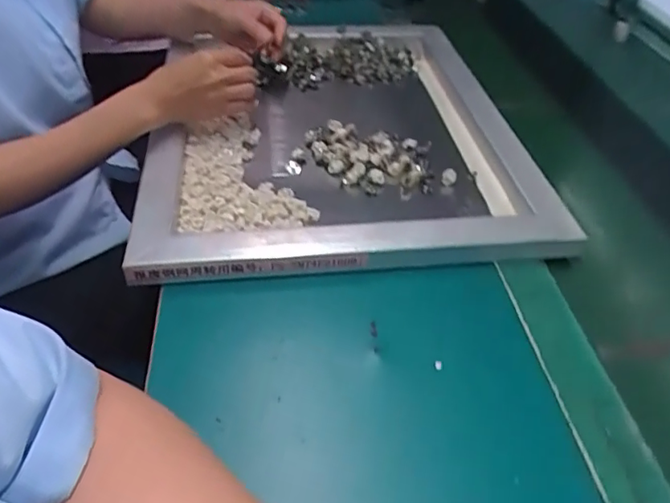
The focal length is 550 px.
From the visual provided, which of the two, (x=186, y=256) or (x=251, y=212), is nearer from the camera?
(x=186, y=256)

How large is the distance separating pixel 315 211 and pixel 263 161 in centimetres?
14.3

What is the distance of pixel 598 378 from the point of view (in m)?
0.431

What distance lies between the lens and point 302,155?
0.635 meters

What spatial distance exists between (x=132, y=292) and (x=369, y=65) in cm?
47.9

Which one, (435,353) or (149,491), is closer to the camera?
(149,491)

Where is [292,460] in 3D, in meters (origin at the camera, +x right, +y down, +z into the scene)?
(-0.039, 0.193, 0.506)

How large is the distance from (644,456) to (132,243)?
429 mm

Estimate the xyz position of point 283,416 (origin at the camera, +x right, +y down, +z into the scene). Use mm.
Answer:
(-47, 152, 506)

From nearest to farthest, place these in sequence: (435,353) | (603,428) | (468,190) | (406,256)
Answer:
(603,428) < (435,353) < (406,256) < (468,190)

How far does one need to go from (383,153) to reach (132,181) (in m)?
0.414

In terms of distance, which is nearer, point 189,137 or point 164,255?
point 164,255

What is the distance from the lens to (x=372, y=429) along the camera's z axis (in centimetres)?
46.7

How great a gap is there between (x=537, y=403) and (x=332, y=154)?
13.77 inches

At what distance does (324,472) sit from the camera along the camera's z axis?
485 millimetres

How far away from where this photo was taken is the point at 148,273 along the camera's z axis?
47.7cm

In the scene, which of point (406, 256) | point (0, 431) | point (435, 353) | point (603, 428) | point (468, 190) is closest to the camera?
point (0, 431)

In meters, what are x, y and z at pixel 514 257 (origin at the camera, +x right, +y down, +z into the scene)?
(0.172, 0.006, 0.525)

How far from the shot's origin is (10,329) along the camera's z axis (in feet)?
0.980

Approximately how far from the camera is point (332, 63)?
821 mm

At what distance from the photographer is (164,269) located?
47.3 cm

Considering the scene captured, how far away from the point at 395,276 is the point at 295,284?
92 millimetres

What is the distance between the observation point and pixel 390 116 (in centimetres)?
75.4
